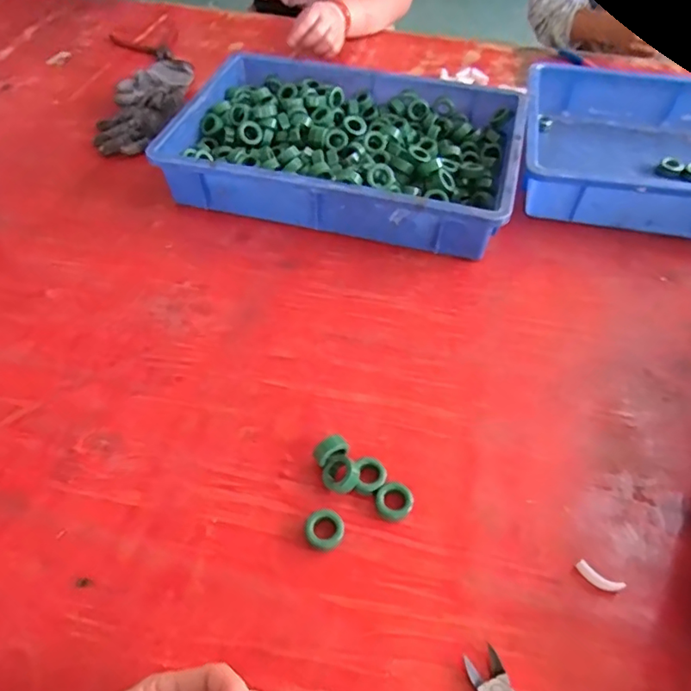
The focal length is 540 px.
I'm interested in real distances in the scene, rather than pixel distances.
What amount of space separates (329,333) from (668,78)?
64.9 cm

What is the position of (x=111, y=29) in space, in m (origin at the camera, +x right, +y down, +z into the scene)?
(-0.445, -0.601, 1.029)

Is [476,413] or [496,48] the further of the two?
[496,48]

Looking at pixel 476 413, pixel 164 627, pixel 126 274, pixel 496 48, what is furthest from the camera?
pixel 496 48

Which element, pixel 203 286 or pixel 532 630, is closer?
pixel 532 630

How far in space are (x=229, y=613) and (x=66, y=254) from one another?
0.47 meters

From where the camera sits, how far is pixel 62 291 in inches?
24.02

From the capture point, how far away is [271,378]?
533mm

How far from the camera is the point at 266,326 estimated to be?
0.58m

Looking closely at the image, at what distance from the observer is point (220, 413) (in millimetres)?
508

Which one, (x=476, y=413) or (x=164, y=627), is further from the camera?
(x=476, y=413)

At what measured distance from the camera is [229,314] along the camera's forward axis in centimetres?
59.2

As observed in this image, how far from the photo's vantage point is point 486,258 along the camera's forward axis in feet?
2.13

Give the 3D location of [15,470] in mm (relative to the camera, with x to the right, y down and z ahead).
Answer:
(-290, 109, 475)

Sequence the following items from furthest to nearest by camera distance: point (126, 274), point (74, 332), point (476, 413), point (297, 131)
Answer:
point (297, 131) → point (126, 274) → point (74, 332) → point (476, 413)

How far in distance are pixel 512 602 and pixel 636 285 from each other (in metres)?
0.40

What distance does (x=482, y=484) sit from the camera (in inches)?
18.50

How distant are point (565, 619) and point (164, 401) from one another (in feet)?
1.27

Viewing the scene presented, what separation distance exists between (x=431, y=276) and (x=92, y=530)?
430 millimetres

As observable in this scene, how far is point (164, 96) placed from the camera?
84.1 centimetres

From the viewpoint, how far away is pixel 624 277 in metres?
0.63

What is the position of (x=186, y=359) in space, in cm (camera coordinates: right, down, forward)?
(-16.2, 1.4, 55.0)

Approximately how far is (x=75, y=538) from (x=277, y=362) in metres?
0.23
